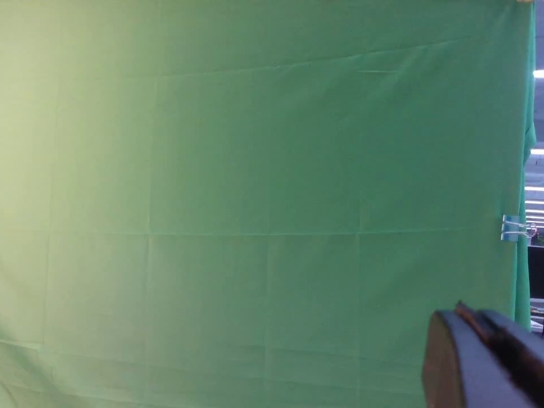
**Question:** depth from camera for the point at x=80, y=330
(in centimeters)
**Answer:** 85.2 centimeters

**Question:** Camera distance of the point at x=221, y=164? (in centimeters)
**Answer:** 77.9 centimeters

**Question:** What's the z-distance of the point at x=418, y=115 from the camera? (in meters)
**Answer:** 0.672 meters

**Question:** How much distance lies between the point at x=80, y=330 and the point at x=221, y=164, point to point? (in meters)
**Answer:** 0.368 meters

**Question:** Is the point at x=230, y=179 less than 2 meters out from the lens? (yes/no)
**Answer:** yes

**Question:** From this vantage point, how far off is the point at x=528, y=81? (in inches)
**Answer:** 24.9 inches

